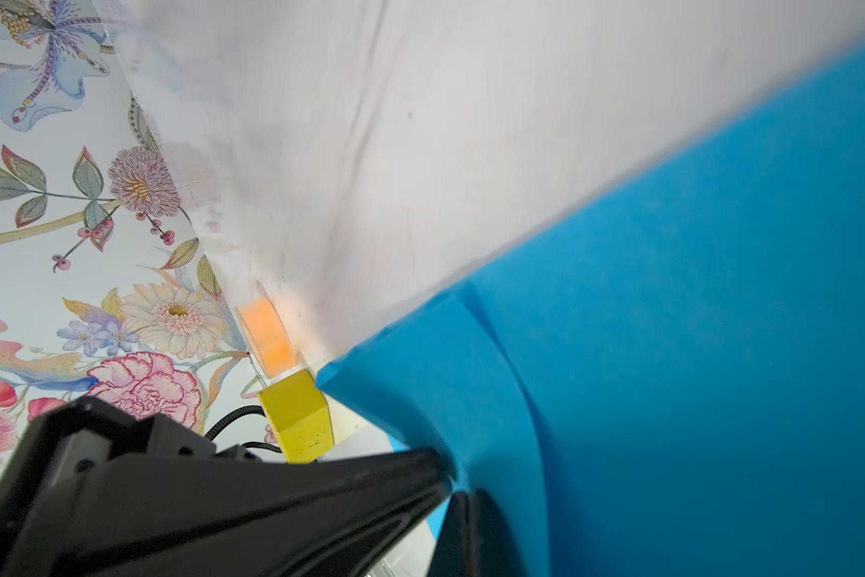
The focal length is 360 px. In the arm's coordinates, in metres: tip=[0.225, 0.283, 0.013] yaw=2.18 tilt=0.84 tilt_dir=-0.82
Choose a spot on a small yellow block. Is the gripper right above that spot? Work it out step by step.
Small yellow block: at (293, 401)
Spot straight below the gripper: (476, 499)
Error right in the picture ≈ -0.140 m
Error up in the picture ≈ -0.066 m (as if seen from straight overhead; perspective puts the point's pixel above the landing spot)
Picture right, in the arm's axes = (cos(yaw), sin(yaw)) = (cos(2.18), sin(2.18)) = (-0.572, 0.820)
Picture up, in the arm's axes = (-sin(yaw), cos(yaw)) = (-0.820, -0.572)
Move = error right · picture right + error up · picture up = -0.140 · (-0.572, 0.820) + (-0.066) · (-0.820, -0.572) = (0.134, -0.077) m
New position = tip + move = (0.225, 0.283) + (0.134, -0.077) = (0.359, 0.206) m
Length of the move = √(0.134² + (-0.077)²) = 0.155 m
Lined up (within 0.02 m)? 0.155 ≥ 0.02, so no
